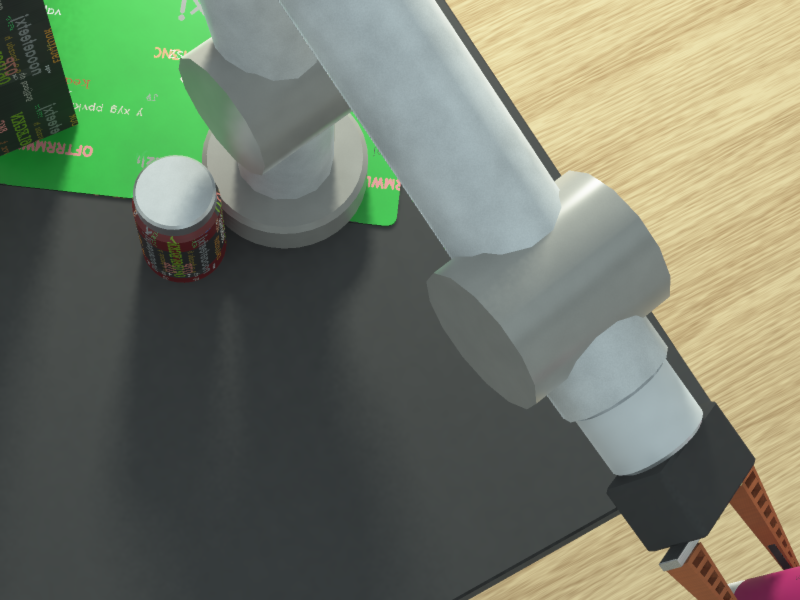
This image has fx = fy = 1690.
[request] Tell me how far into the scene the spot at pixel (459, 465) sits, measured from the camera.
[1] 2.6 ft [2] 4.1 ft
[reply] 2
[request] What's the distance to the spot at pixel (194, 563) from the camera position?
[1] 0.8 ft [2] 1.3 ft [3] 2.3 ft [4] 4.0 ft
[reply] 4
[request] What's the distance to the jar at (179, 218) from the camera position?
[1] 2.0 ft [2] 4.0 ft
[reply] 2
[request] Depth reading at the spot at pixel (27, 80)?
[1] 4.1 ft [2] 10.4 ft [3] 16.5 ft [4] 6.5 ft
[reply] 1
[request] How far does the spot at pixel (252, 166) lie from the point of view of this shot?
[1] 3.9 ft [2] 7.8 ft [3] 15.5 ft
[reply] 1
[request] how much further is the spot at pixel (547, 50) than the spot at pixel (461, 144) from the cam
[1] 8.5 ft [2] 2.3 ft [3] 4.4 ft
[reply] 3
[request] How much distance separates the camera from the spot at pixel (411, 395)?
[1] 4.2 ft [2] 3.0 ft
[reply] 1
